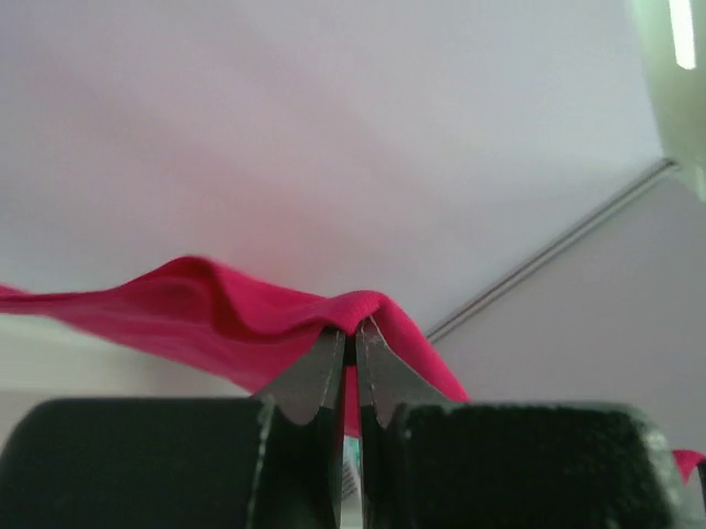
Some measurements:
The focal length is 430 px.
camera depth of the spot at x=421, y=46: 50.9cm
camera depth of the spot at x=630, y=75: 63.9cm
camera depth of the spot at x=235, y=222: 63.1cm
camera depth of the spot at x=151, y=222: 58.9cm
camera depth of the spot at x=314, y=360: 9.9cm
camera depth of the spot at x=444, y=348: 105.7cm
